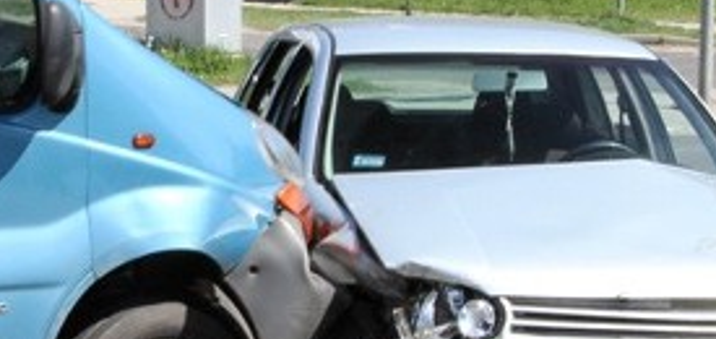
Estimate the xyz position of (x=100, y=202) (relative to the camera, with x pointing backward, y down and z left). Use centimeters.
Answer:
(-627, 9, 73)

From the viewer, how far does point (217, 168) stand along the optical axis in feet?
21.3

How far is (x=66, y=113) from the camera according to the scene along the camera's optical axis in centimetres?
625

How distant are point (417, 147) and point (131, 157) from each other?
1.89 metres

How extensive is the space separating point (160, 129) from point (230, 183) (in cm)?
27

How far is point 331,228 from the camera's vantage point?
23.1 ft

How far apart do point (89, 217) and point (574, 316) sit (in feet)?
4.65

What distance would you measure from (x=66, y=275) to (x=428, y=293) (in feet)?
3.51

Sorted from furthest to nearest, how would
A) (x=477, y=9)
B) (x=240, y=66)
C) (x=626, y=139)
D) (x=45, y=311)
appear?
(x=477, y=9) → (x=240, y=66) → (x=626, y=139) → (x=45, y=311)

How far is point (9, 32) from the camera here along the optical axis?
6256 millimetres

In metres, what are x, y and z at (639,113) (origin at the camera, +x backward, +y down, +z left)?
(-8.19, -0.21, -1.04)

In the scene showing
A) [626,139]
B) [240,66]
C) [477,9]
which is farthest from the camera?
[477,9]

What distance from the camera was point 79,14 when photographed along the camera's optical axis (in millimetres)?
6339

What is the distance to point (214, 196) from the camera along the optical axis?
254 inches

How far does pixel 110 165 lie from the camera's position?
6.29 m

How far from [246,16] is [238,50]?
9.61 meters

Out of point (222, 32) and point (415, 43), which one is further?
point (222, 32)

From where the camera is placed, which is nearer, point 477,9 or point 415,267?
point 415,267

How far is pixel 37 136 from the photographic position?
6201mm

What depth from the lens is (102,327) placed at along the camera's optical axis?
6395mm

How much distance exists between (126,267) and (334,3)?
27.9 m

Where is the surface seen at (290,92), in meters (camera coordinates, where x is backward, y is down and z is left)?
(-8.51, -0.30, 0.26)

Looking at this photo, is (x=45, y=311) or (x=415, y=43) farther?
(x=415, y=43)
